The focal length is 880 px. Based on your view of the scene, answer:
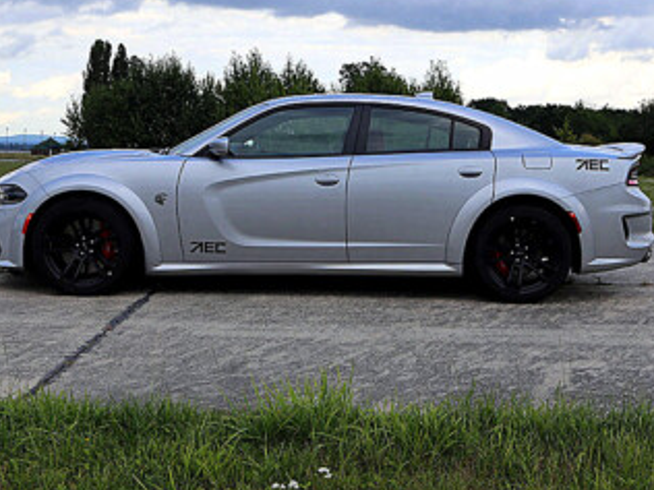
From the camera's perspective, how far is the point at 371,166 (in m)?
6.29

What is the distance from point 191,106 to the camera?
212 feet

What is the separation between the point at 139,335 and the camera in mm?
5090

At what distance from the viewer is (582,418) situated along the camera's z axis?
11.3 feet

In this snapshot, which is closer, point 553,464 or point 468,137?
point 553,464

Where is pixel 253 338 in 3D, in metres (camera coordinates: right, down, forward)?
(-0.42, 0.53, 5.06)

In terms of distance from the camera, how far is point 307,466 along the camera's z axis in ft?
10.0

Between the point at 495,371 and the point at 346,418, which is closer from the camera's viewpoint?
the point at 346,418

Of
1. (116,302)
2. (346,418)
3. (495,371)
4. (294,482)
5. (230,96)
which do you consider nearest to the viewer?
(294,482)

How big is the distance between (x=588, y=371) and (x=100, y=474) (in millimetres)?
2537

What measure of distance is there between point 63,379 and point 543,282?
3.52m

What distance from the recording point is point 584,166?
628cm

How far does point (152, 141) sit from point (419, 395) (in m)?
61.6

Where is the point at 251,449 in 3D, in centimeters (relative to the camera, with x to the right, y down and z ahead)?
(-27, 73, 318)

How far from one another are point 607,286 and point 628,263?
0.73 metres

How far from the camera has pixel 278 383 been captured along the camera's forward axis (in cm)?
407

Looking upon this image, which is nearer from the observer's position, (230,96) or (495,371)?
(495,371)

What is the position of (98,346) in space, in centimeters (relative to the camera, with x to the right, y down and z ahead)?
(-125, 55, 484)

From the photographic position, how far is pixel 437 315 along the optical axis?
19.1 ft

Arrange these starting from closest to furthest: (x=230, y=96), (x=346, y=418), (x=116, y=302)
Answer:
(x=346, y=418)
(x=116, y=302)
(x=230, y=96)

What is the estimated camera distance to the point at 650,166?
62.3m

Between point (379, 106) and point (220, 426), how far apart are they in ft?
12.1

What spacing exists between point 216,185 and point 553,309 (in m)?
2.53
